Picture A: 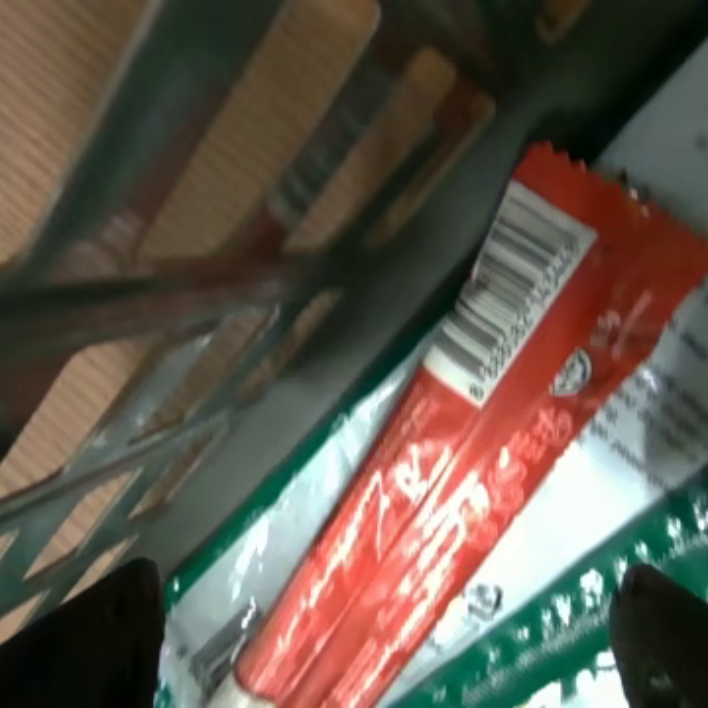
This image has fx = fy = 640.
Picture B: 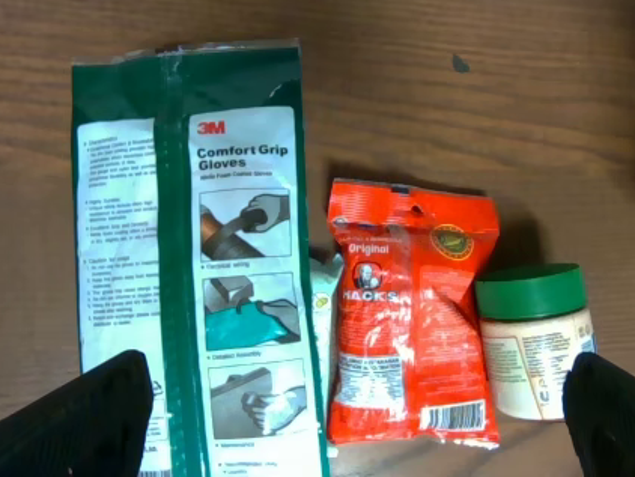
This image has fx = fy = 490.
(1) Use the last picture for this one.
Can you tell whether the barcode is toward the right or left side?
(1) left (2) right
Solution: 2
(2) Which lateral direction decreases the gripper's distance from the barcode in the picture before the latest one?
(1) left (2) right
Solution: 2
